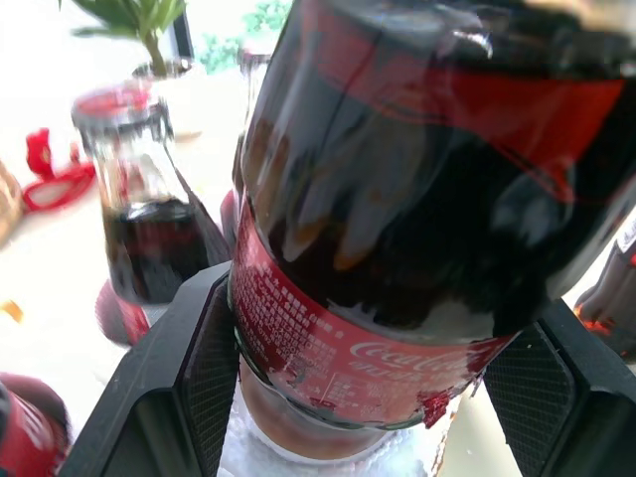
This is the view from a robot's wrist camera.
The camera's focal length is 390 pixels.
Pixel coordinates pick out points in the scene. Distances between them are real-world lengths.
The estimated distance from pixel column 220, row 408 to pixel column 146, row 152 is 97 mm.
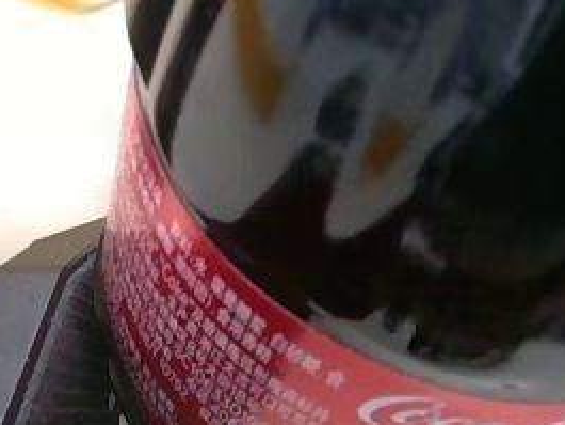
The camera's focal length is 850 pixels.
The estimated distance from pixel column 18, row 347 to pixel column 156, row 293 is 14 mm.
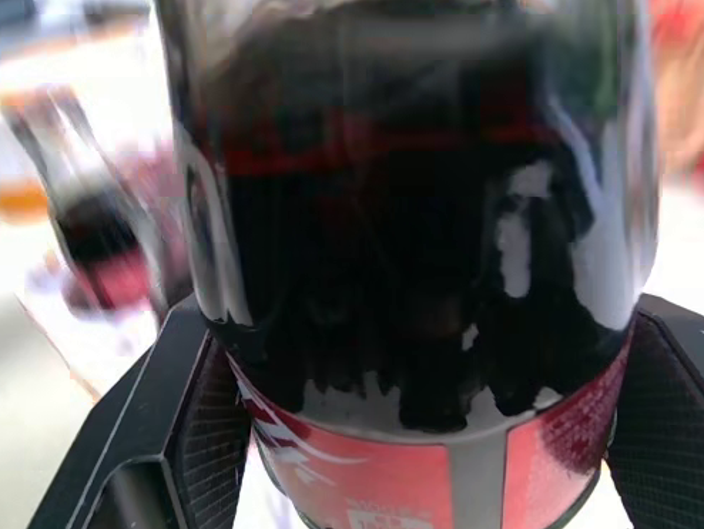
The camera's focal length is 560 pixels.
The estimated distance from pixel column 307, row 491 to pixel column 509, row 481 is 24 mm.
